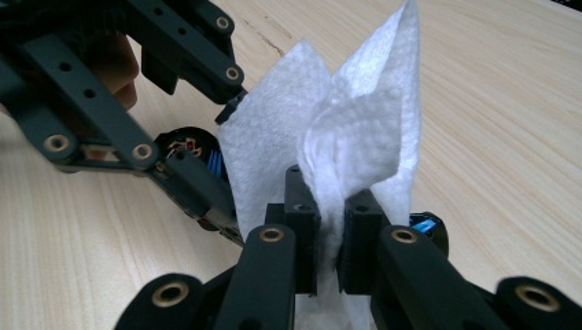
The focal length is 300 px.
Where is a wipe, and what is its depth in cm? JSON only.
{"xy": [334, 124], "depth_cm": 9.0}
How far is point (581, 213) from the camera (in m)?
0.19
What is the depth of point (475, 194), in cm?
19.6
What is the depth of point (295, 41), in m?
0.31
